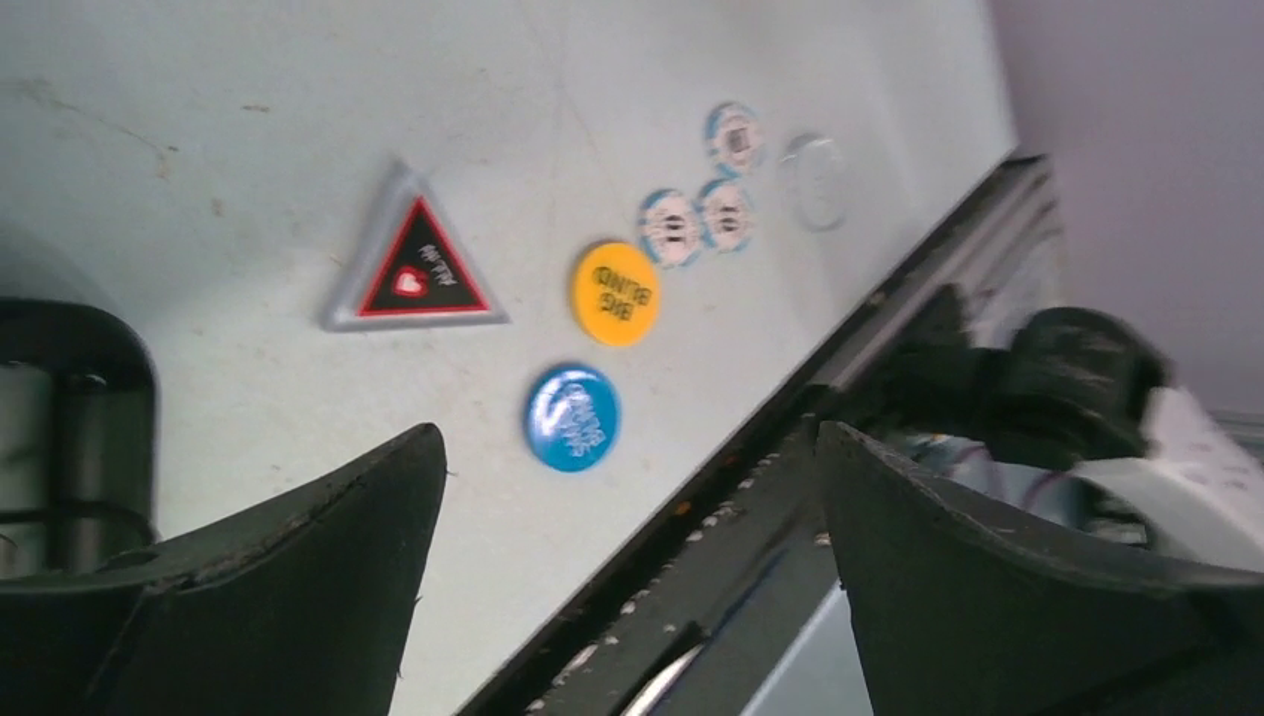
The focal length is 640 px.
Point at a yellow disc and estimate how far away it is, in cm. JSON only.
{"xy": [616, 279], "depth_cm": 31.0}
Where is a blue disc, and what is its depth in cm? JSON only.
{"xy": [573, 403], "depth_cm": 30.0}
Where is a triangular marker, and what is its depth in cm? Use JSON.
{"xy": [415, 287], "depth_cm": 24.8}
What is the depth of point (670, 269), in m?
0.337
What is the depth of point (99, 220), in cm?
19.6
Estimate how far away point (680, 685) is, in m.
0.352
